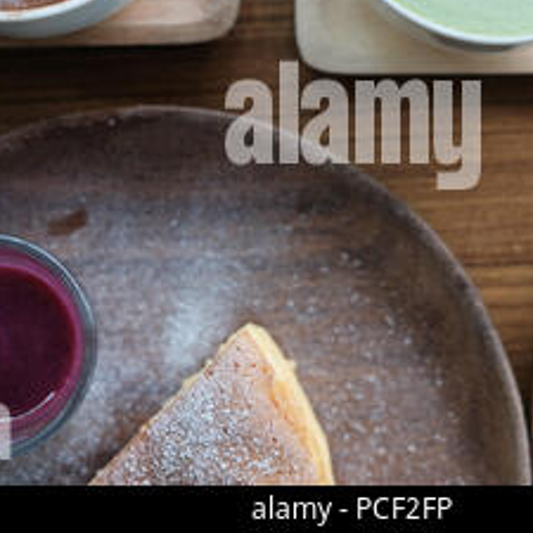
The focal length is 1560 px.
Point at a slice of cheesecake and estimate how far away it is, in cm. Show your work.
Position in the image: (230, 427)
Edges: (95, 477), (309, 403)
Size in the image = sqrt((309 - 95)**2 + (477 - 403)**2) = 226 px
Actual size ~ 5.9 cm
Depth = focal length * actual size / size in the image = 1560 * 5.9 / 226 = 40.7 cm
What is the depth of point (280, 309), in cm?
42.0
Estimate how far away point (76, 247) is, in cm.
41.8
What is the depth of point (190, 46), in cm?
42.7
